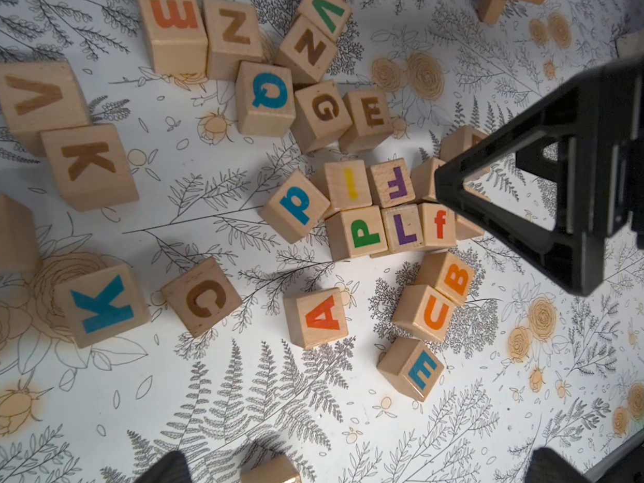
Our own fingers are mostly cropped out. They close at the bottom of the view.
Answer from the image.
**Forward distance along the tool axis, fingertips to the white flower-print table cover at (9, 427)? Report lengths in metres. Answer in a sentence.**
Looking down the gripper's axis, the fingertips are behind the white flower-print table cover by 0.054 m.

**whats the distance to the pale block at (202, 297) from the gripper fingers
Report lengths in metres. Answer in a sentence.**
The gap from the gripper tips to the pale block at (202, 297) is around 0.123 m.

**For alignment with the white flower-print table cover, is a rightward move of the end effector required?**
no

